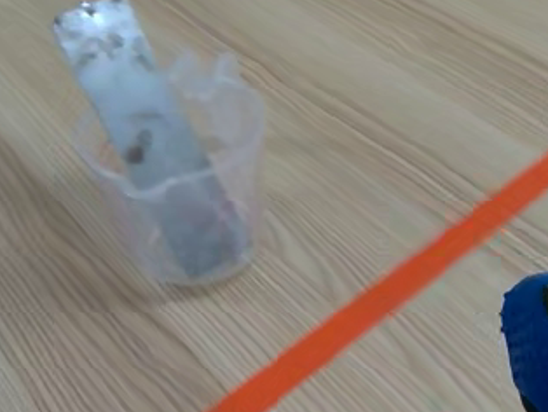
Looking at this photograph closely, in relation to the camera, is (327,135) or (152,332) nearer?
(152,332)

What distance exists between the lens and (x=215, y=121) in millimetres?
385

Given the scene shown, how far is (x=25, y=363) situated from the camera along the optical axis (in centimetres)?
35.6

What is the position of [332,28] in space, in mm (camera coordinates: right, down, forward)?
(45, -134, 537)

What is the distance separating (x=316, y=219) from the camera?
407 mm

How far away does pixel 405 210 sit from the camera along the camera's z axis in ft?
1.332

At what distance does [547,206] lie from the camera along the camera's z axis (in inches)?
15.60

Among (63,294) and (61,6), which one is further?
(61,6)

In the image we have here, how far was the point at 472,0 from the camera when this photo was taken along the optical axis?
21.48 inches

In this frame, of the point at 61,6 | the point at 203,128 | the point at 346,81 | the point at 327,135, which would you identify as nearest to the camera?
the point at 203,128

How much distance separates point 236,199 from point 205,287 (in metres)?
0.068

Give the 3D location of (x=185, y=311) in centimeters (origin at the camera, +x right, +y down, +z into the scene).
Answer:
(-4.8, 5.8, 37.0)

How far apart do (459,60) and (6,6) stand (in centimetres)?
38.0

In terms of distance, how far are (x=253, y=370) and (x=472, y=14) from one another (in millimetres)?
339

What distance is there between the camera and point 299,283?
1.233ft

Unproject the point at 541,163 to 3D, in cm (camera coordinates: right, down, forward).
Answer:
(16.5, -2.6, 42.1)

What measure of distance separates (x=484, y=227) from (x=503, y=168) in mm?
51

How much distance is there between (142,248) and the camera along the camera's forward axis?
35.7cm

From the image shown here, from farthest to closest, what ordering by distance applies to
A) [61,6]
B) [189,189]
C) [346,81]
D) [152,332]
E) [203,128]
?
[61,6]
[346,81]
[203,128]
[152,332]
[189,189]

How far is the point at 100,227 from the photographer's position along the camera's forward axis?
418 millimetres

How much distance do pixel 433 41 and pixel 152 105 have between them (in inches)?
9.59

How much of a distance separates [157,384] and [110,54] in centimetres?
16.7

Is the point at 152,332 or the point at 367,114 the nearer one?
the point at 152,332
